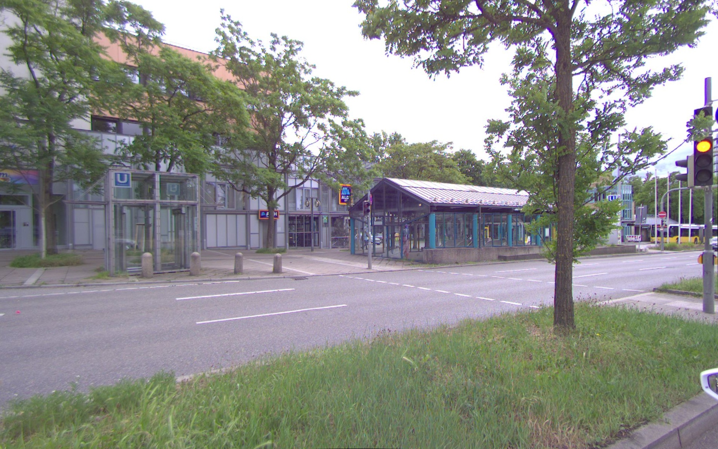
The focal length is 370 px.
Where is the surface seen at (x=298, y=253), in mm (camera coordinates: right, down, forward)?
(-3950, 1551, 22984)

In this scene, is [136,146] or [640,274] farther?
[136,146]

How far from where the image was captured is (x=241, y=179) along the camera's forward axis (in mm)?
24213

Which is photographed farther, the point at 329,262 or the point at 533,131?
the point at 329,262

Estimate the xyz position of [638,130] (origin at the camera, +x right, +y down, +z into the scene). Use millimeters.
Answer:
(3247, -1091, 4316)

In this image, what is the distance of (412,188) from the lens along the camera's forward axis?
2026 cm

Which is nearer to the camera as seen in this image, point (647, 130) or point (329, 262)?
point (647, 130)

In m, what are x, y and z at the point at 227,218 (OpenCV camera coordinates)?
(-10.43, -0.67, 28.60)

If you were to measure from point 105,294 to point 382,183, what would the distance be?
1496cm

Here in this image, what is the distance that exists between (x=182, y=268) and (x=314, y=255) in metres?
8.83

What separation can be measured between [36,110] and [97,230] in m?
10.7

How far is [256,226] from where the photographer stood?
30.0 metres

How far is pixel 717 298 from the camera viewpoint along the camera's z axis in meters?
8.00

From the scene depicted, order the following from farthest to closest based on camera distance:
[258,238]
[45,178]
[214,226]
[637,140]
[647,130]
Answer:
1. [258,238]
2. [214,226]
3. [45,178]
4. [647,130]
5. [637,140]

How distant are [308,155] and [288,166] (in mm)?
6670

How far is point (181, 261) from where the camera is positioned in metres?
14.3

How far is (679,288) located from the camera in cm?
884

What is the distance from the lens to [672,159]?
7.21 meters

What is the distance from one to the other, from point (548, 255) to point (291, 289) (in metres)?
6.77

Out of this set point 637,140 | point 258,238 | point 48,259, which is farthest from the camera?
point 258,238

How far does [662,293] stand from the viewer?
28.0 ft

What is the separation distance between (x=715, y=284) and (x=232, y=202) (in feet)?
90.4

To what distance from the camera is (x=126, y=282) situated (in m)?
11.3
